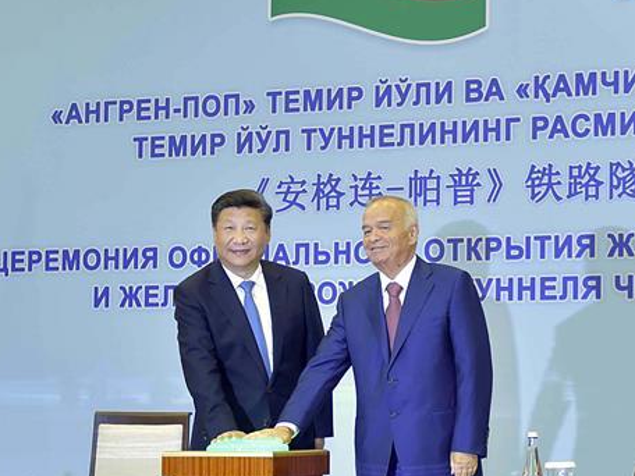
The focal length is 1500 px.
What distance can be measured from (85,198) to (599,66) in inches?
84.6

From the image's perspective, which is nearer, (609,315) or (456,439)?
(456,439)

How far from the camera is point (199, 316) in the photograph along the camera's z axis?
4437 millimetres

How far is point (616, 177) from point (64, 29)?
94.2 inches

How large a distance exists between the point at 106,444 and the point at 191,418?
20.2 inches

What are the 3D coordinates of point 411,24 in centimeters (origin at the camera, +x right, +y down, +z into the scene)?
(36, -83, 584)

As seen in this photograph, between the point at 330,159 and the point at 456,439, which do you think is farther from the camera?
the point at 330,159

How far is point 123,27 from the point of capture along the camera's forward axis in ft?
20.5

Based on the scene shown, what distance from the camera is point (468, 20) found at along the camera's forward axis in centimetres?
574

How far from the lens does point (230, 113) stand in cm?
604

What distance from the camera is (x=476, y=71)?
571cm

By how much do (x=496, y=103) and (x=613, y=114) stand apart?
1.45 feet

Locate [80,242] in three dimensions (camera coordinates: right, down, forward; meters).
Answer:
(-0.98, 0.02, 6.20)

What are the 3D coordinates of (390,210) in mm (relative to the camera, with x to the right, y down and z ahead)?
(195, -72, 4018)

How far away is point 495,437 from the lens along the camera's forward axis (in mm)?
5632

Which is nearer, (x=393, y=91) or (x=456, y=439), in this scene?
(x=456, y=439)

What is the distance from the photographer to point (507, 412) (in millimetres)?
5600

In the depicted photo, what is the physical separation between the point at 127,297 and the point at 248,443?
3.10 m

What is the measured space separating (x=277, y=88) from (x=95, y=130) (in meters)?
0.81

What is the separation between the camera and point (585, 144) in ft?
18.1

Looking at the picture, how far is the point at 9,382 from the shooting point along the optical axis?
6.24m
